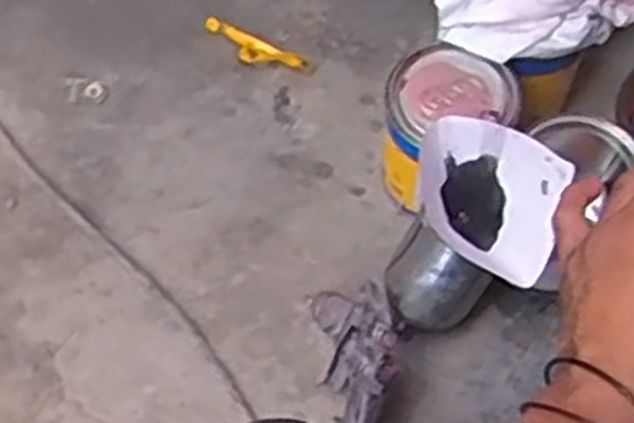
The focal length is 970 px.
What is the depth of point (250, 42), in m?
0.947
